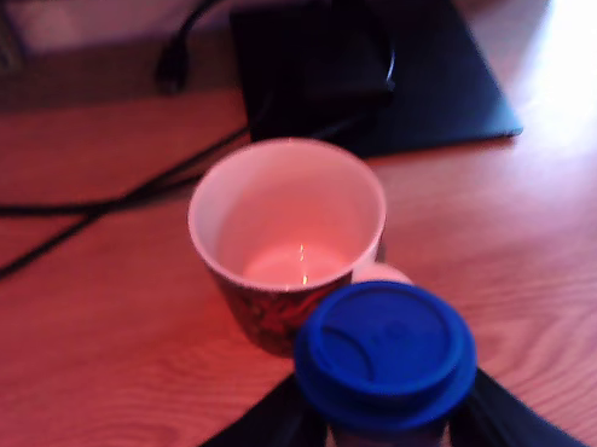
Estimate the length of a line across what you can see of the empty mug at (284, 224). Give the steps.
Real span ≈ 8.4 cm
Endpoints: (224, 291), (349, 153)
Apparent span = √((349 - 224)² + (291 - 153)²) = 186 px
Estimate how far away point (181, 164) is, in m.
0.342
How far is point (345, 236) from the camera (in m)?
0.282
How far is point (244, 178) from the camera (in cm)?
25.5
